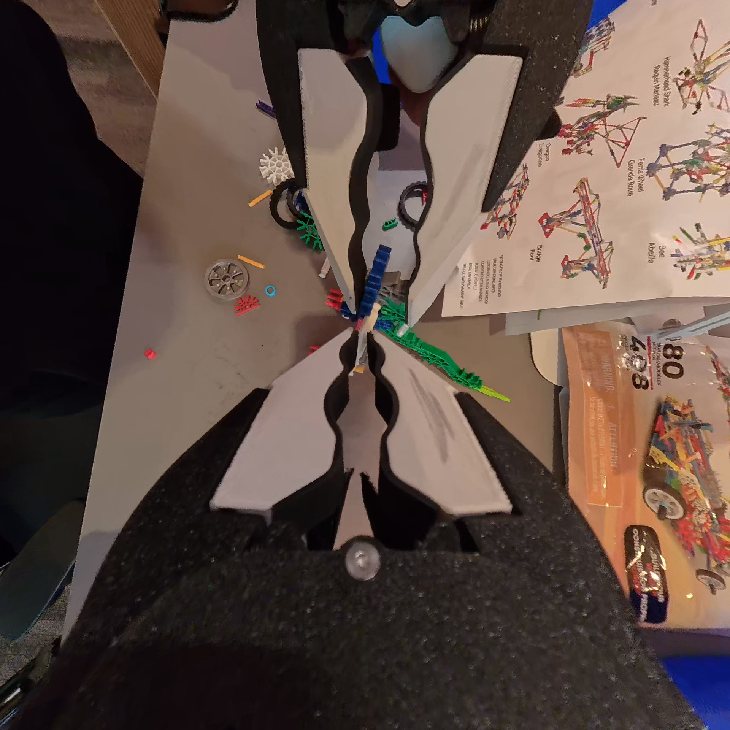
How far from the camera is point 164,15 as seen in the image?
34.5 centimetres

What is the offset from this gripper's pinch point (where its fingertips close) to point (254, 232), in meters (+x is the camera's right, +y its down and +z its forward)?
(-0.104, -0.110, 0.137)

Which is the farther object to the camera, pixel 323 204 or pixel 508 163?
pixel 323 204

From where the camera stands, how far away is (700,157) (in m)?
0.135

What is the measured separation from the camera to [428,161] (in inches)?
4.22

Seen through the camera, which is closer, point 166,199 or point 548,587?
point 548,587

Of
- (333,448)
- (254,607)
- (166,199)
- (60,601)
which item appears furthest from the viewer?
(60,601)

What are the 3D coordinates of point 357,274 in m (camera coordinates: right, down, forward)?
(-0.004, -0.043, 0.146)

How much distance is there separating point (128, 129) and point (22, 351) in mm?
1770

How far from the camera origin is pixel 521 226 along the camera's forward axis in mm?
177

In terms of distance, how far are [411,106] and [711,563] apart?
39.4 centimetres

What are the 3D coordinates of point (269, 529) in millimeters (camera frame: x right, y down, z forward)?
(-19, 32, 60)

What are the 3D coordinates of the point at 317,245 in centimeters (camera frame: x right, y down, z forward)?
(-4.5, -11.3, 28.9)

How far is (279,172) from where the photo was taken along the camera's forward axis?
0.965ft

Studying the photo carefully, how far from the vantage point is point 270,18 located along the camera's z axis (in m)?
0.096

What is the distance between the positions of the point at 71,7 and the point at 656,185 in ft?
8.628

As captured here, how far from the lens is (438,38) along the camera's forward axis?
100mm

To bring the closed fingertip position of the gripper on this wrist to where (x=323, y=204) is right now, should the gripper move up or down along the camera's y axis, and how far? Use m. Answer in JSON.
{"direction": "up", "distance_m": 0.052}

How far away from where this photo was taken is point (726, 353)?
28.2 cm

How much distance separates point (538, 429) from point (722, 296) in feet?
0.550

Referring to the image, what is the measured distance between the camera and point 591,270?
15.2 centimetres

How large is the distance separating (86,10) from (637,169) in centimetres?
256.9

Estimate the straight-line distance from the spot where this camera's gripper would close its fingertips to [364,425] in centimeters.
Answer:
13.3

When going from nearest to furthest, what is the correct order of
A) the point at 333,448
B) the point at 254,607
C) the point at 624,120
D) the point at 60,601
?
1. the point at 254,607
2. the point at 333,448
3. the point at 624,120
4. the point at 60,601

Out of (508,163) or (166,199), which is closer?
(508,163)

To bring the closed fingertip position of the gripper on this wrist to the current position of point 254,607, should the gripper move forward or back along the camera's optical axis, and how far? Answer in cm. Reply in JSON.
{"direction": "back", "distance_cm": 10.7}

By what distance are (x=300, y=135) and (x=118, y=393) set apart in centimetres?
26.3
